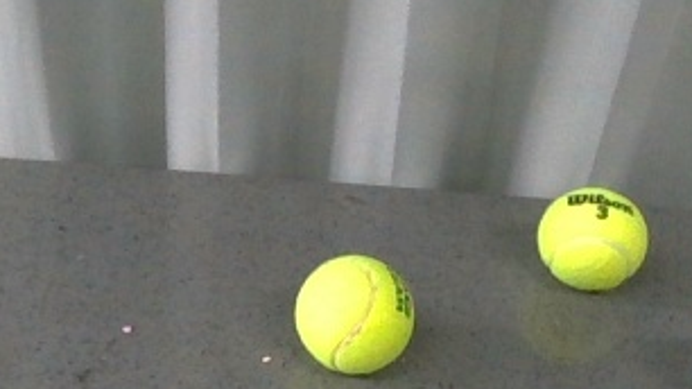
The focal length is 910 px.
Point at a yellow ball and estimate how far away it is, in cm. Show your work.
Position in the image: (593, 236)
Endpoints: (539, 238), (647, 238)
Apparent span = 647 - 539 = 108 px
Actual span ≈ 6.8 cm
Distance from the camera = focal length * actual span / apparent span = 910 * 6.8 / 108 = 57.3 cm
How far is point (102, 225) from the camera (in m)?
0.65
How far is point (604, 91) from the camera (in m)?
0.66
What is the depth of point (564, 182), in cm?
70.9
